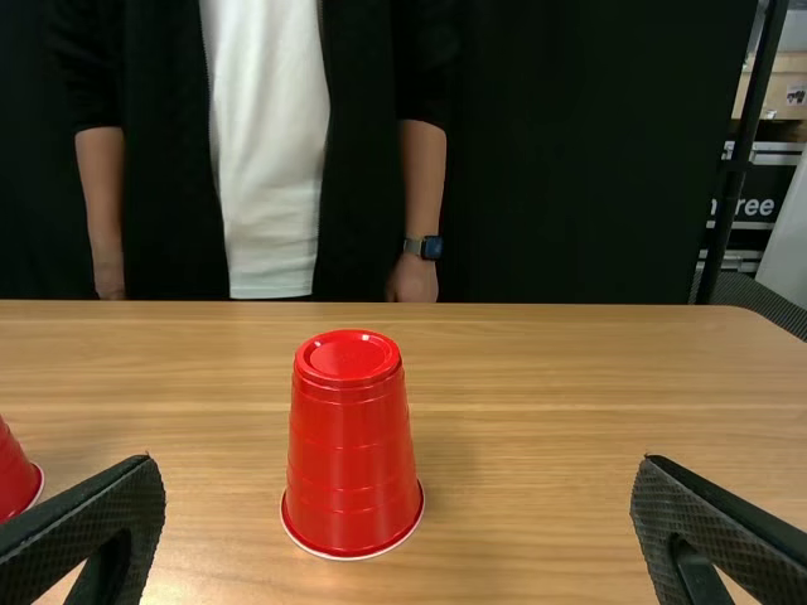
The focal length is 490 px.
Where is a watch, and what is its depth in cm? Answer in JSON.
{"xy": [426, 246], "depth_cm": 69.9}
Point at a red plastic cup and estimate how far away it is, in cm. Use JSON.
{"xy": [351, 504], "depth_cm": 27.6}
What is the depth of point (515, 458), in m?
0.367
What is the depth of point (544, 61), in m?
0.675
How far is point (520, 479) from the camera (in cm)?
34.6
